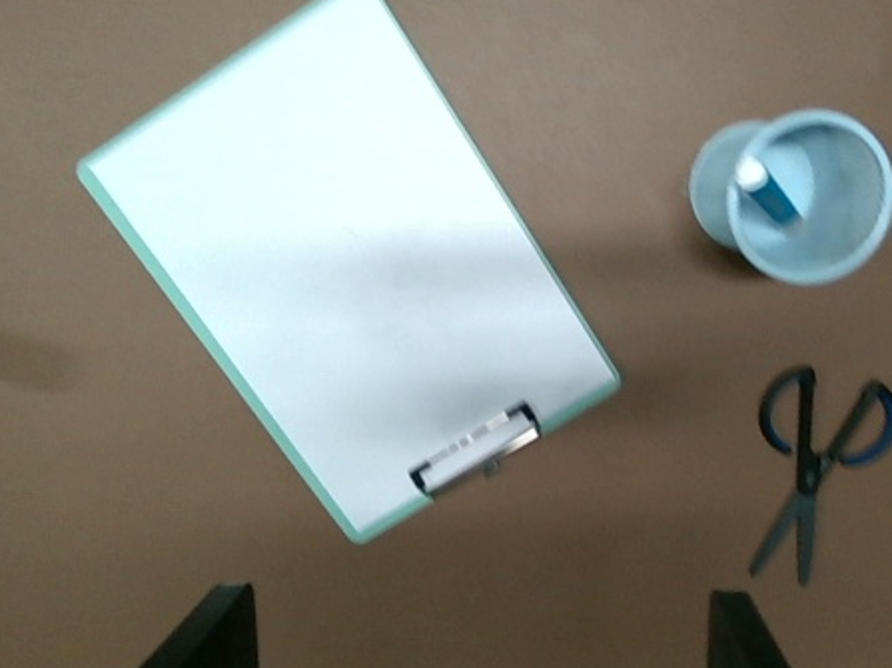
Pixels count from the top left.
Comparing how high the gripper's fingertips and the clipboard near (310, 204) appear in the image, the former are lower.
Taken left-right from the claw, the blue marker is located 120mm to the right.
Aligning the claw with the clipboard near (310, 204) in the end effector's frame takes 132mm to the left and 100mm up.
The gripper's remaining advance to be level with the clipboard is 344mm.
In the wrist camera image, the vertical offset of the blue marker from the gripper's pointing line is 109mm up.
